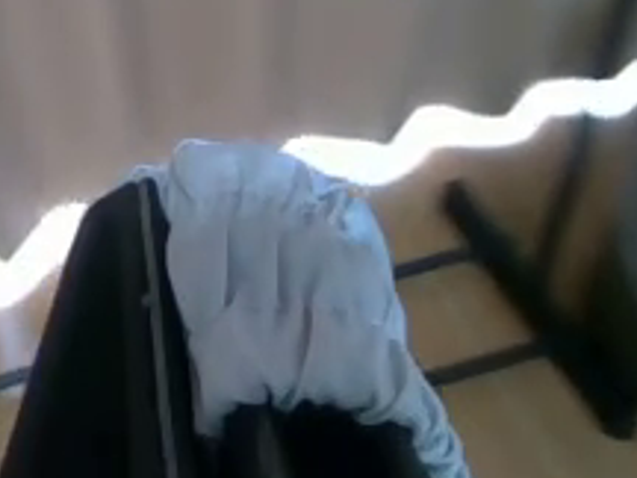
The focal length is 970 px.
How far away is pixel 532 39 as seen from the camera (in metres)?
1.315

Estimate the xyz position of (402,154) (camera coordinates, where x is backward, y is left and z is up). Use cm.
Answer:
(-134.3, -10.4, 11.5)

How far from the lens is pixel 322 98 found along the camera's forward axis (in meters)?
1.240

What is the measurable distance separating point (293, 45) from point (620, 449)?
0.570m

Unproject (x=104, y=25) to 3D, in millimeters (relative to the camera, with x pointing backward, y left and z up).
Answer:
(-1010, 231, 233)

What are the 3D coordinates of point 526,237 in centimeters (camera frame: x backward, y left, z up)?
(-126.8, -24.7, 0.3)

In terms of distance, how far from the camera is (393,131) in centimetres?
131.9

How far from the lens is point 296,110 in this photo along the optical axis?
1.232m

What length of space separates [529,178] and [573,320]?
0.814 ft

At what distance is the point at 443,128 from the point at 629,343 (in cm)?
40.9

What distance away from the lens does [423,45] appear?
48.86 inches

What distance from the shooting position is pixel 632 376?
1096mm

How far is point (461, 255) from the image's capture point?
4.079ft

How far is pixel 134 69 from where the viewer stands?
107.3 cm

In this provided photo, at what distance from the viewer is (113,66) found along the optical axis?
41.35 inches
